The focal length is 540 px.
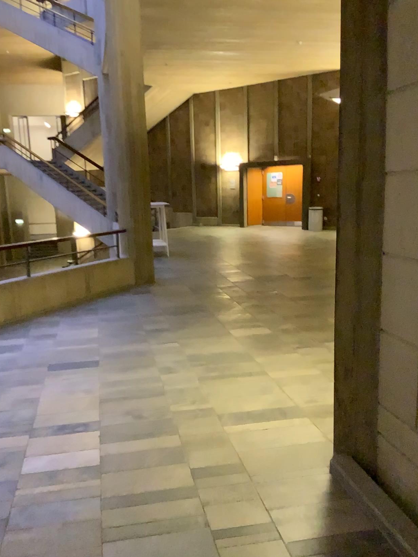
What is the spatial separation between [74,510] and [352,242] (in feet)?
6.50

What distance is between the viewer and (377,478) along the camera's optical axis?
2897 mm

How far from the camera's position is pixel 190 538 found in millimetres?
2445

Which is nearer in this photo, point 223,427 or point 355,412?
point 355,412

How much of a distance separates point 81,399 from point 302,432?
1670 millimetres

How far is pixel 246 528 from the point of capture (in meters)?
2.50

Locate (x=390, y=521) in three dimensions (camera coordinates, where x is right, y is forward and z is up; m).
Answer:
(0.82, 2.44, -1.10)

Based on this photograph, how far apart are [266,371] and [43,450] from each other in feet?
6.47

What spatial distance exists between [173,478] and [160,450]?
0.33 metres

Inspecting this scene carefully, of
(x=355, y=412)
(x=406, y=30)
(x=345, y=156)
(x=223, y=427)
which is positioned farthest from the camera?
(x=223, y=427)

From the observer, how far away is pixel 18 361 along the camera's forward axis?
4955mm

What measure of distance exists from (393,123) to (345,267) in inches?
30.6

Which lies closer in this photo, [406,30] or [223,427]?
[406,30]

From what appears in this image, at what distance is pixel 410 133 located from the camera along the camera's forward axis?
2.44 metres

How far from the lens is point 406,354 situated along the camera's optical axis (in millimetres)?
2615

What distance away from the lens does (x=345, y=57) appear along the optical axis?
107 inches

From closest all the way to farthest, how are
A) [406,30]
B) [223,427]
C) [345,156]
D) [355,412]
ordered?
[406,30] < [345,156] < [355,412] < [223,427]

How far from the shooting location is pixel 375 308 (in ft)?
9.36

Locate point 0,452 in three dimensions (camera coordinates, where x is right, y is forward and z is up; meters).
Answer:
(-1.28, 3.27, -1.07)

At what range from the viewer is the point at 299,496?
9.04 feet

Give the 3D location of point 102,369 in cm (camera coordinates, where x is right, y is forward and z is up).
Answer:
(-94, 471, -80)

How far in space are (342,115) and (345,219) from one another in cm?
53
